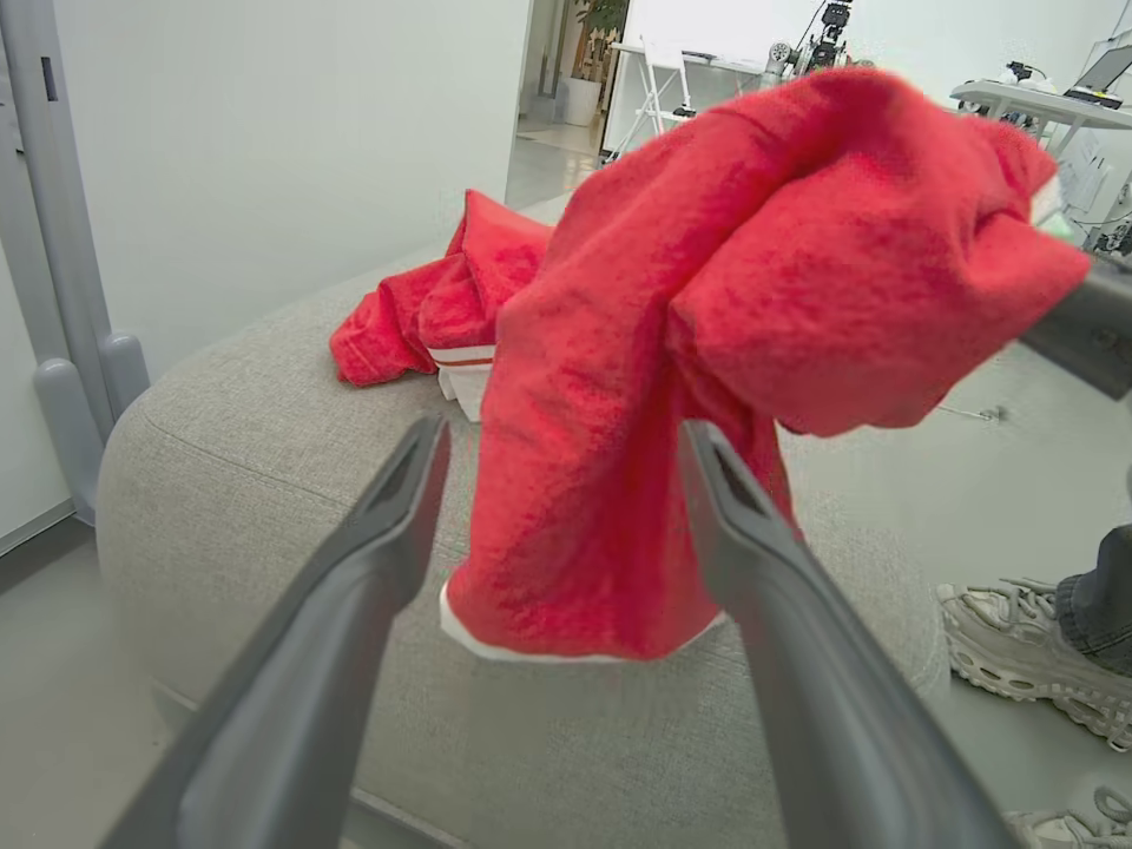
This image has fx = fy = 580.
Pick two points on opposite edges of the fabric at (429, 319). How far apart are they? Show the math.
Real size ≈ 14.4 cm
Opposite edges: (366, 384), (528, 218)
Size in pixels = sqrt((528 - 366)^2 + (384 - 218)^2) = 232 px
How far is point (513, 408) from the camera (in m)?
0.155
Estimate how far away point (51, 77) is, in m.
0.461
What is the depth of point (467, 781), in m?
0.314
